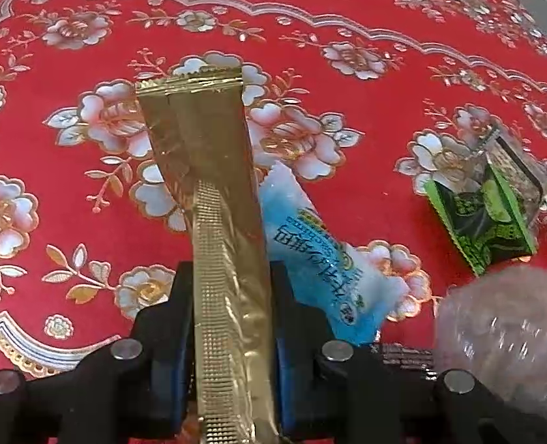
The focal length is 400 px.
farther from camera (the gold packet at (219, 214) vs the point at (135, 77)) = point at (135, 77)
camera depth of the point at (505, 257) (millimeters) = 208
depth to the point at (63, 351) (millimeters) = 142
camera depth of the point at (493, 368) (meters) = 0.100
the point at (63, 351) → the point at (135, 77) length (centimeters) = 15.9
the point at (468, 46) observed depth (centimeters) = 33.0
